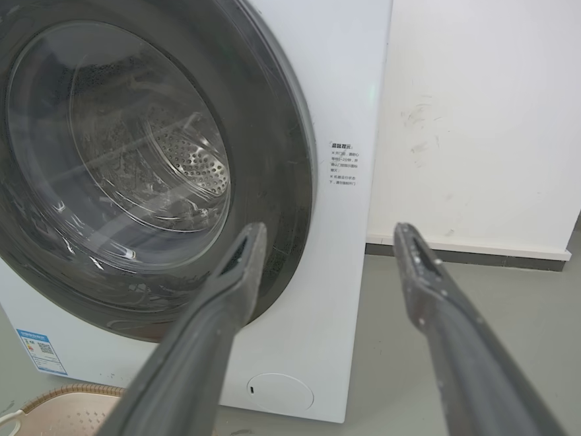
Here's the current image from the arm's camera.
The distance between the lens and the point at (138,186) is 0.495 meters.
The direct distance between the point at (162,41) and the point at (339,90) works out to 0.174 meters.
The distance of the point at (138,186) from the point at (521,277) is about 1.046 meters.
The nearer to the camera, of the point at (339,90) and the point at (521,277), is the point at (339,90).
